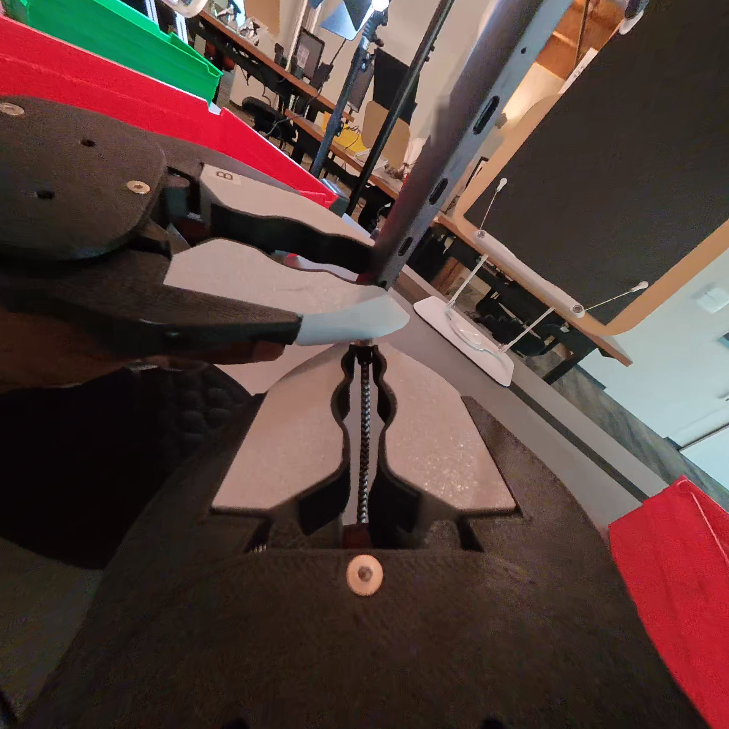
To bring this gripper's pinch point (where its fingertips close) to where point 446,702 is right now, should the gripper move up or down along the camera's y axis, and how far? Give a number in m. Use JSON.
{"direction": "down", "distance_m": 0.050}

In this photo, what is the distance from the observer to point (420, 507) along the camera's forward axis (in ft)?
0.220

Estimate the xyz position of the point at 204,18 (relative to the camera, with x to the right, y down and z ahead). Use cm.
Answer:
(-109.6, -237.6, 210.0)

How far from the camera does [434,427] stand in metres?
0.084

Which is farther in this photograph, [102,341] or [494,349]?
[494,349]

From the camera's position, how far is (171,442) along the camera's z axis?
17.0 cm

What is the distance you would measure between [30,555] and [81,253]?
0.450ft

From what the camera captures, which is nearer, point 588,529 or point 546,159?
point 588,529

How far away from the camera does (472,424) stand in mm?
85

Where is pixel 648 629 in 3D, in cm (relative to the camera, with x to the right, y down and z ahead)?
(23.3, 21.7, 25.1)

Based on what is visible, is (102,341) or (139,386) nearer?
(102,341)

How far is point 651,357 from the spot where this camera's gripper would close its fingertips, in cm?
511.8

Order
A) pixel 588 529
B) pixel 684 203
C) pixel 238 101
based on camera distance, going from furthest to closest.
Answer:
pixel 238 101 > pixel 684 203 > pixel 588 529

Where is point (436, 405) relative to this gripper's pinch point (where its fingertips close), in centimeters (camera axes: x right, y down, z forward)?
(2.2, 2.0, -5.3)

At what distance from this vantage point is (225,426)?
0.274ft

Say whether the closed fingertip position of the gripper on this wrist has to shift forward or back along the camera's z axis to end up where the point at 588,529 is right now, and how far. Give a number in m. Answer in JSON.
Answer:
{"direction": "back", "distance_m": 0.084}

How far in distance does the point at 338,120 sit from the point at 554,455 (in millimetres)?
920

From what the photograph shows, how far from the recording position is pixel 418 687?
0.039 meters

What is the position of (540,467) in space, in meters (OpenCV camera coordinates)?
(0.042, 0.025, 0.073)

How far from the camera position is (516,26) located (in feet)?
0.226

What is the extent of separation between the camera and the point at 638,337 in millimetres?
3815

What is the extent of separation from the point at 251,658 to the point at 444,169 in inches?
4.58

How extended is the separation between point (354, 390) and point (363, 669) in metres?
0.275

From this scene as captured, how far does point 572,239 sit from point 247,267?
0.536 metres

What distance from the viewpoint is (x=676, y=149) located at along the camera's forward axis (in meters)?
0.420

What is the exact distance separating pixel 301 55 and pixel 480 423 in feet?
13.680

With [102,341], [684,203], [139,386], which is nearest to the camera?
[102,341]
